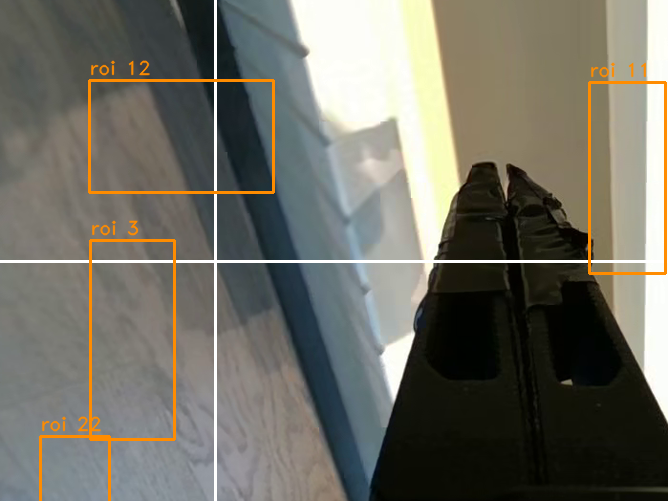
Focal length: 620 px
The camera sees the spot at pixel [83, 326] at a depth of 606 millimeters.
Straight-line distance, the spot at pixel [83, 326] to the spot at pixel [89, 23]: 265 millimeters.
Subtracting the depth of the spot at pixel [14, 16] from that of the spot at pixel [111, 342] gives 131 millimeters.
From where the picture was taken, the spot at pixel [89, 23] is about 504 millimeters away.
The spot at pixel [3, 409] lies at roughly 618 millimeters from the camera.
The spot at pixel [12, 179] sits 538 millimeters from the camera.
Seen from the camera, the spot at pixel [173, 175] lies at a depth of 569 millimeters.
